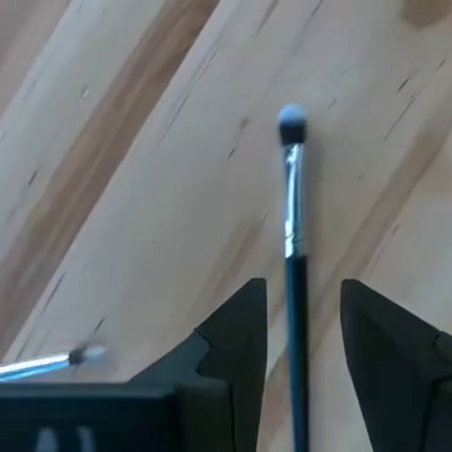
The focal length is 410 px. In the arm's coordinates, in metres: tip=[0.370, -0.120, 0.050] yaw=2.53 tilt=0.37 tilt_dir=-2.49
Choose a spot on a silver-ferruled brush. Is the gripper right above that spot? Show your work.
Silver-ferruled brush: pixel (295, 226)
Where the gripper would land: (287, 282)
Gap right in the picture ≈ 0.004 m
Gap up in the picture ≈ 0.021 m
Picture right, in the arm's axes = (cos(yaw), sin(yaw)) = (cos(2.53), sin(2.53)) = (-0.819, 0.574)
Picture up, in the arm's axes = (-sin(yaw), cos(yaw)) = (-0.574, -0.819)
Move = gap right × picture right + gap up × picture up = 0.004 × (-0.819, 0.574) + 0.021 × (-0.574, -0.819) = (-0.015, -0.015) m
Goal = tip + move = (0.370, -0.120) + (-0.015, -0.015) = (0.355, -0.135) m
Length of the move = √((-0.015)² + (-0.015)²) = 0.021 m
Lined up (within 0.02 m)? 0.021 ≥ 0.02, so no
